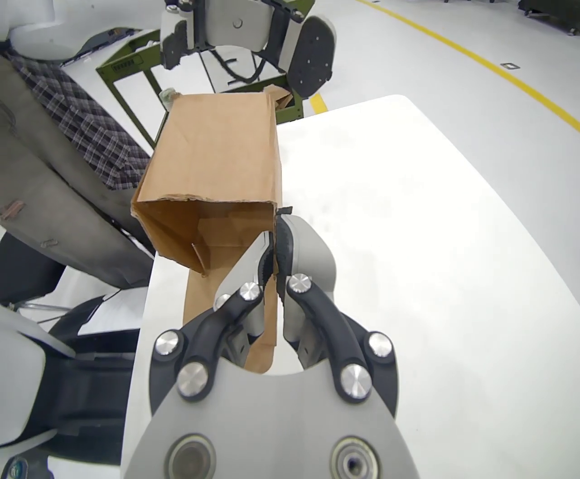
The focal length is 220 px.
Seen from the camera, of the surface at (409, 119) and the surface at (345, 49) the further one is the surface at (345, 49).
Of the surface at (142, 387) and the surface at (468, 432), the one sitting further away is the surface at (142, 387).
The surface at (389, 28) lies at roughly 1.95 metres from the camera.
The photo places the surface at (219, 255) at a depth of 0.19 metres.
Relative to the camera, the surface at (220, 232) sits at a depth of 0.19 metres.
